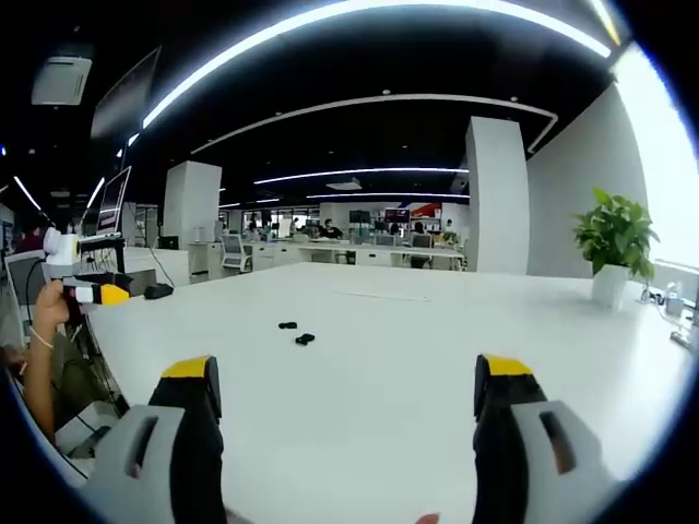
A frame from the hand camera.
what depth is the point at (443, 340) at Around 13.3 inches.
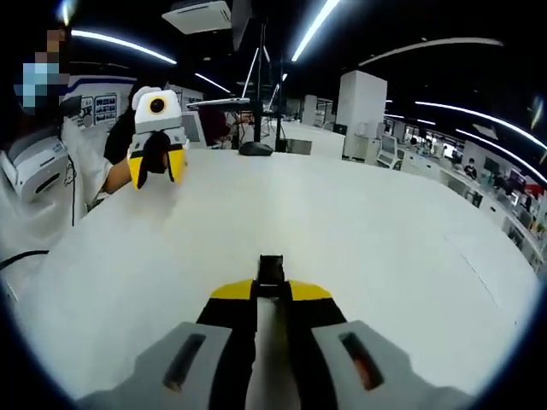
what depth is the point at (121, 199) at Around 8.3 inches.
